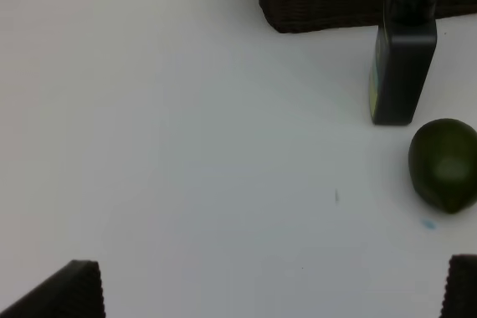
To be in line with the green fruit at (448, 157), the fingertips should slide 136 millimeters right.
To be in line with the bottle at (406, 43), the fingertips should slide 104 millimeters right.
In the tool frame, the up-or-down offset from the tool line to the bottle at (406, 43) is 3 millimeters up.
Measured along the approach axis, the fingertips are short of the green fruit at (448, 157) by 236 millimeters.
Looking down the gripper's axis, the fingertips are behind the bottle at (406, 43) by 266 millimeters.
